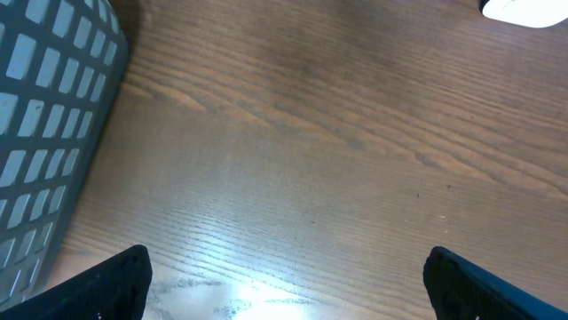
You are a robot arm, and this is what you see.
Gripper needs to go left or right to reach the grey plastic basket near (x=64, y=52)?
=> My answer: left.
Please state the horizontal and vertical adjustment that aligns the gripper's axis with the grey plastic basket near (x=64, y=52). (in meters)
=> Shift 0.158 m left and 0.052 m up.
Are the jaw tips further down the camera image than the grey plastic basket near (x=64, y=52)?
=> Yes.
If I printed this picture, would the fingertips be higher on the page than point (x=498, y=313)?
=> Yes.
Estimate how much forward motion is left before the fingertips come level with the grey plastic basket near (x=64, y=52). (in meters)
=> 0.146 m in the pointing direction.
